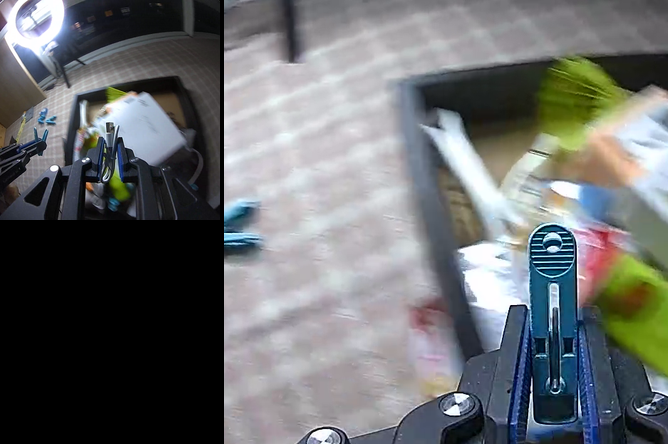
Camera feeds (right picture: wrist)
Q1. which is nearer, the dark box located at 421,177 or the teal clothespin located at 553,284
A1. The teal clothespin

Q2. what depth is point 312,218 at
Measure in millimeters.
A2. 275 mm

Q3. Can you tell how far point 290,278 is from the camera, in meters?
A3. 0.257 m

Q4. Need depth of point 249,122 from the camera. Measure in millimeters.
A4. 310 mm

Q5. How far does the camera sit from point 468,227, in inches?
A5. 9.9 in

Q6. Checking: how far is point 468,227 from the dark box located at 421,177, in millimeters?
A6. 41 mm

